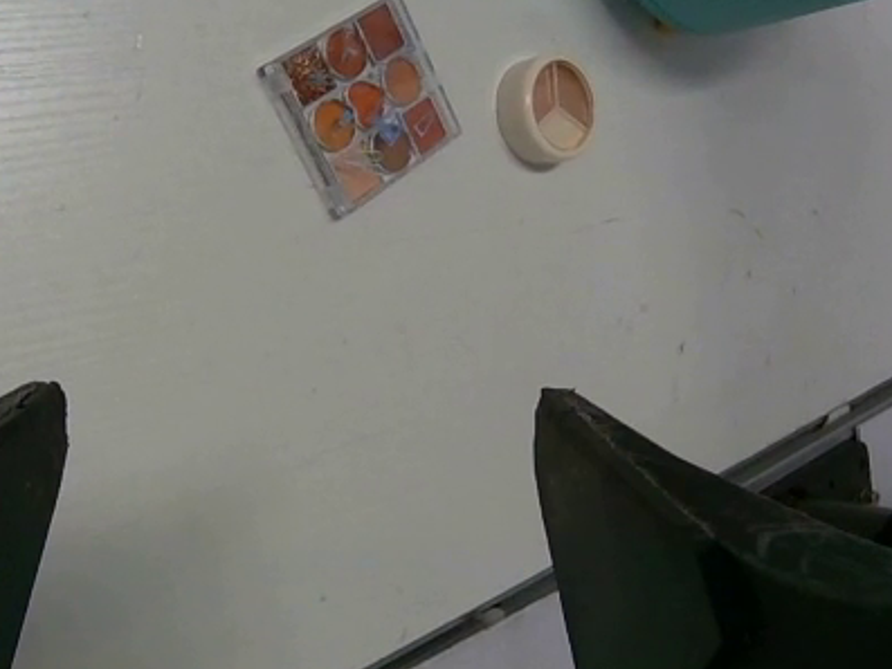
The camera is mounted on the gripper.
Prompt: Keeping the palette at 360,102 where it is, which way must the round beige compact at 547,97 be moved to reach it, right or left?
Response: Left.

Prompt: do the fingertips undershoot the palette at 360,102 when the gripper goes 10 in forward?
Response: No.

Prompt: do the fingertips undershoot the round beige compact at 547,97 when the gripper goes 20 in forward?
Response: No.

